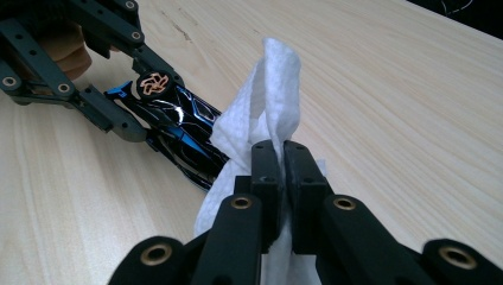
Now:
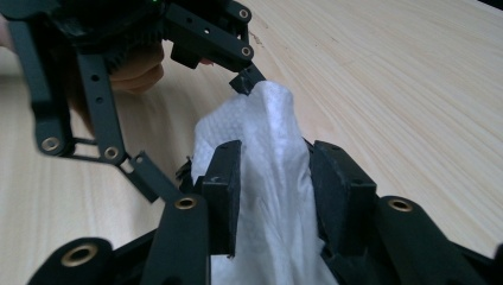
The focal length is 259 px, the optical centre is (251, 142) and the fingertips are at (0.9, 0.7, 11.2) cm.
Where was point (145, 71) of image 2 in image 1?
[68, 54]
